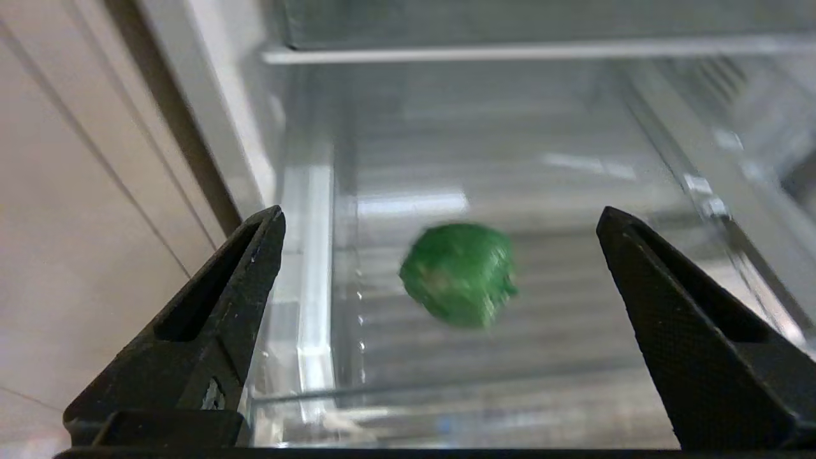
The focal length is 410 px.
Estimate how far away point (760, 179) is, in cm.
34.6
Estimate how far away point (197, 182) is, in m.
0.359
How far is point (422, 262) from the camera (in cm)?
28.2
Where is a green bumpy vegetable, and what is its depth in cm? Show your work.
Location: (457, 265)
Opposite edges: (430, 313), (494, 230)
Span in pixels = sqrt((494 - 430)^2 + (313 - 230)^2) = 105 px
True span ≈ 7.3 cm
Depth = focal length * true span / span in pixels = 410 * 7.3 / 105 = 28.5 cm
